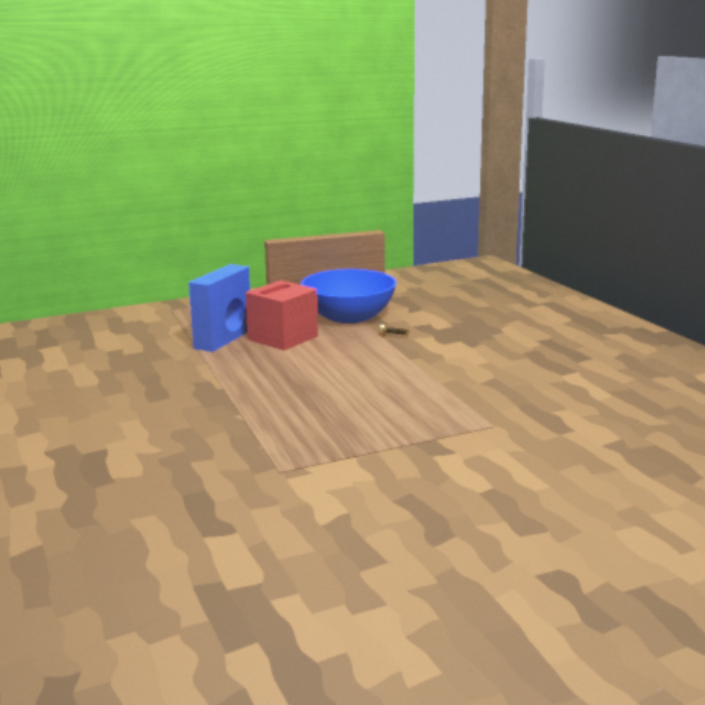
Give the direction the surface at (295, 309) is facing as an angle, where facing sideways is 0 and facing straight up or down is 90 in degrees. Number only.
0
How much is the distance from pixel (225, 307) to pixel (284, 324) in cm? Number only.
7.6
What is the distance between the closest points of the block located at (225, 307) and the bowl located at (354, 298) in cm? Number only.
6.8
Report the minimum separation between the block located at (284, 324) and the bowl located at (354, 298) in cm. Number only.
1.8
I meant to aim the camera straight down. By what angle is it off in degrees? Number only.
69
